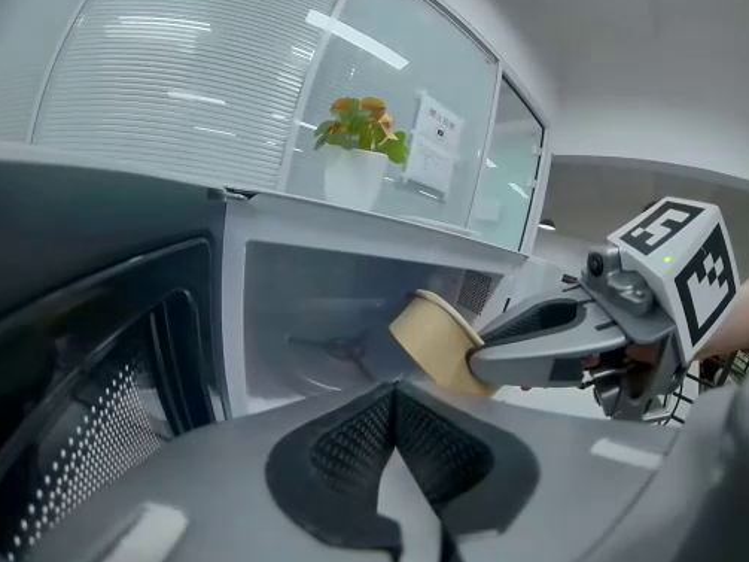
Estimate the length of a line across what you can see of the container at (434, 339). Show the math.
Physical span ≈ 4.9 cm
Edge pixels: (424, 373), (471, 326)
Span in pixels = √((471 − 424)² + (373 − 326)²) = 66 px
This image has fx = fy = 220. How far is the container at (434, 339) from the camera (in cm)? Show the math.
Distance from the camera = focal length × physical span ÷ span in pixels = 220 × 4.9 ÷ 66 = 16.3 cm
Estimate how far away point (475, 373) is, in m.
0.149
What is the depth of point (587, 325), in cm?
11.6
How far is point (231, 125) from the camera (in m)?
0.595
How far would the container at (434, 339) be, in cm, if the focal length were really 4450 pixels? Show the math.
Distance from the camera = focal length × physical span ÷ span in pixels = 4450 × 4.9 ÷ 66 = 330.4 cm
